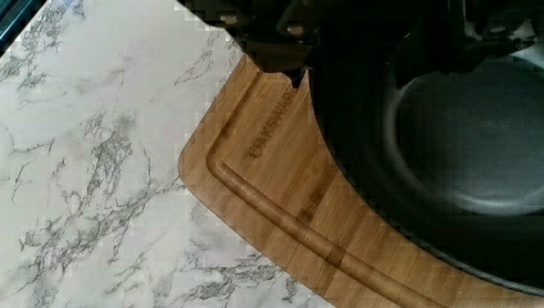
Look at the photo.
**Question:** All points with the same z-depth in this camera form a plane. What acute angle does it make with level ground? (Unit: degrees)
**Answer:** 24°.

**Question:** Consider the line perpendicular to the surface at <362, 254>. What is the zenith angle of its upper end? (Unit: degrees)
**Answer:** 1°.

